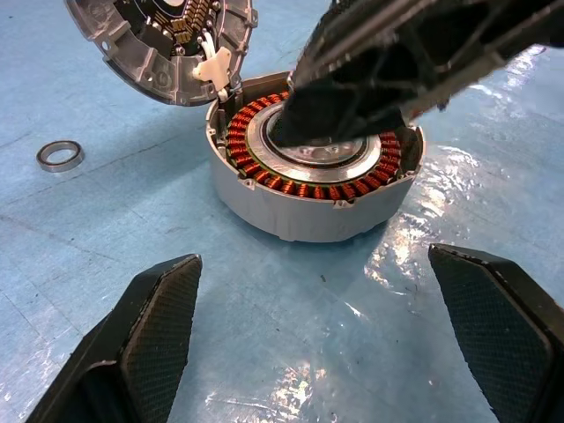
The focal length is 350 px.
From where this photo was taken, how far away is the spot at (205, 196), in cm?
16.2 cm.

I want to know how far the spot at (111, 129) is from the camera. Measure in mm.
189 mm.

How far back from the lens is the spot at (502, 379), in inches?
2.8 in.

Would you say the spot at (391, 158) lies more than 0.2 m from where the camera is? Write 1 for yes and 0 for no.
0

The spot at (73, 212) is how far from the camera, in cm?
15.0 cm.

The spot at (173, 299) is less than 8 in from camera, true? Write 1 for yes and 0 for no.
1

